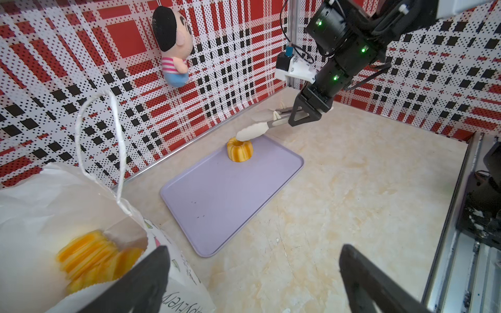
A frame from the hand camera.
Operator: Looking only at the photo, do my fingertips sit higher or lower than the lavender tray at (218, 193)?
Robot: Lower
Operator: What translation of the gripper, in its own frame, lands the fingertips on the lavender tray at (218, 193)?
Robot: 9.7 centimeters left, then 22.7 centimeters down, then 33.2 centimeters forward
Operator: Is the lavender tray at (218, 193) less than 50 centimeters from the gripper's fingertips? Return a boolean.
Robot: True
